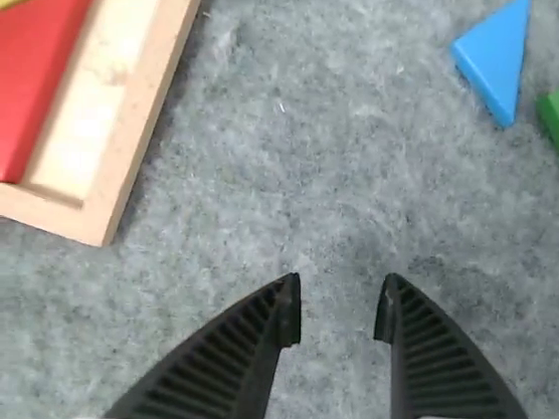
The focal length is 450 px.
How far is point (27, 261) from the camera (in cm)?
15.3
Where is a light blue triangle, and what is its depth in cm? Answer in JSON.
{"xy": [496, 56], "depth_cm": 15.4}
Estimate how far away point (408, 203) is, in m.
0.16
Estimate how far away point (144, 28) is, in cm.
15.1
